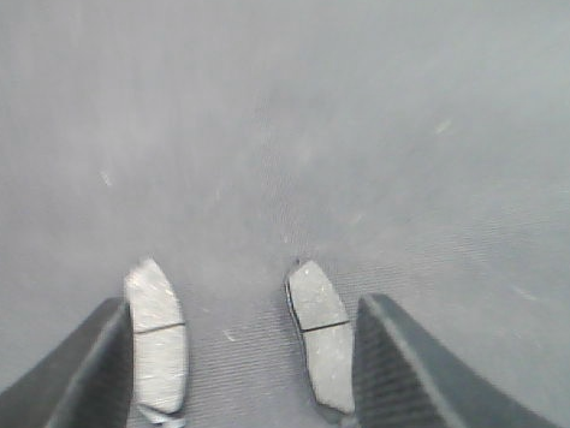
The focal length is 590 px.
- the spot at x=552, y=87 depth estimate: 21 inches.
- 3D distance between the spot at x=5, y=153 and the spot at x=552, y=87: 18 inches.
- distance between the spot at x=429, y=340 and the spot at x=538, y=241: 15 inches.
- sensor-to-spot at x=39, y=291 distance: 16 inches.
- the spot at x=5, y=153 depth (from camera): 18 inches.
